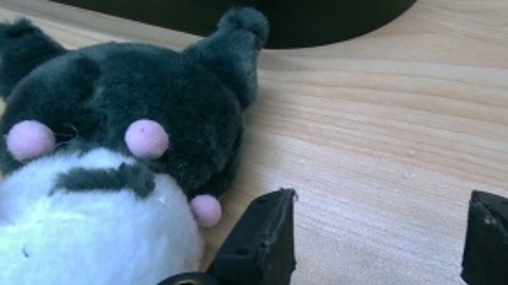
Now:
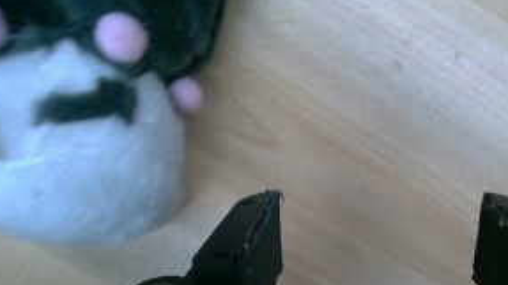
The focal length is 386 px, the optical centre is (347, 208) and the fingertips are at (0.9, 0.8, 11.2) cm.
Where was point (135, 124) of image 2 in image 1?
[145, 200]
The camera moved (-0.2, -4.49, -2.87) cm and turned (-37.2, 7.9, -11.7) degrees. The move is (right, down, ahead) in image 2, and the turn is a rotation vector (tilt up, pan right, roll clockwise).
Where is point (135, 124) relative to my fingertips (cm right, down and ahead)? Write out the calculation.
Match in image 1: (145, 200)
Lens distortion: small
Corrected for the turn = (145, 200) rotated by (37.2, -7.9, 11.7) degrees = (24, -194)
Shift in y = -194 - 124 = -318 px
Pixels from centre = -194 - 208 = -402 px
Depth = (focal length · move down - pixels from centre · move ahead) / shift = (386 · (-4.49) - (-402) · (-2.87)) / (-318) = (-1733.14 - 1153.74) / (-318) = -2886.88 / (-318) = 9.1 cm
Right of the camera = (x - centre x) · depth / focal length = (135 - 347) · 9.1 / 386 = -5.0 cm
Down from the camera = (y - centre y) · depth / focal length = (124 - 208) · 9.1 / 386 = -2.0 cm
From the fingertips = (right, down, depth) - fingertips = (-5.0, -2.0, 9.1) - (0.9, 0.8, 11.2) = (-5.9, -2.8, -2.1) cm
Would closing now pinch that exact spot? no
